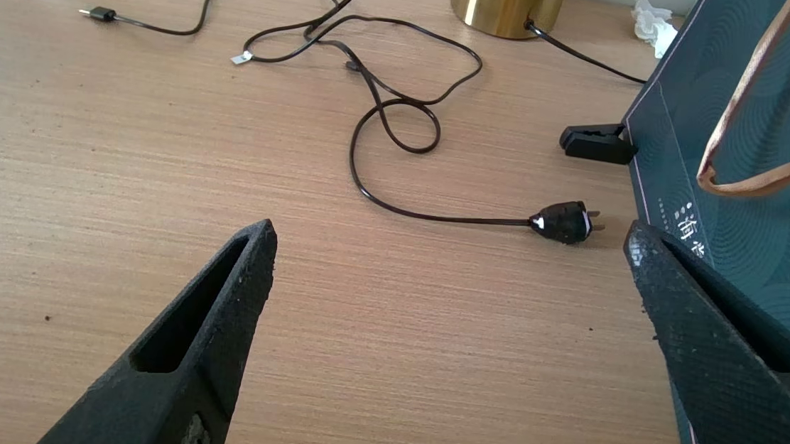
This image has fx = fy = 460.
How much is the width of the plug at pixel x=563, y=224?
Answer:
3.4 cm.
